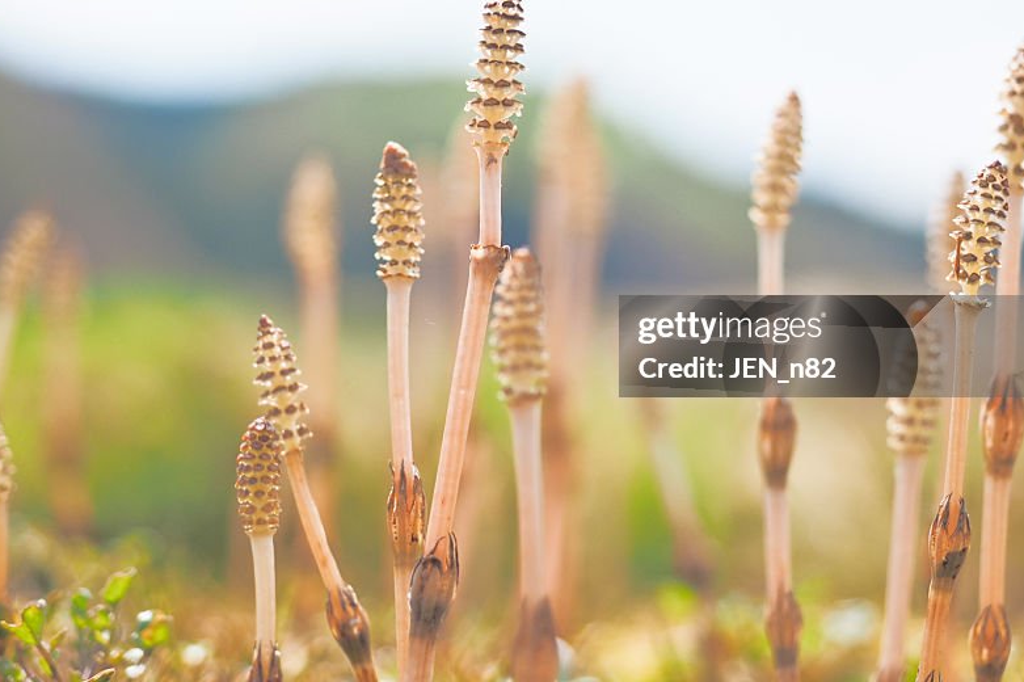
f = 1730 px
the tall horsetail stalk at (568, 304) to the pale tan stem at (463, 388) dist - 17.5 cm.
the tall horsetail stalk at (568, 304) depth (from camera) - 46.6 cm.
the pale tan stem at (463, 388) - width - 0.4 cm.
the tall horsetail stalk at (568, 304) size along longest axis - 14.2 cm.
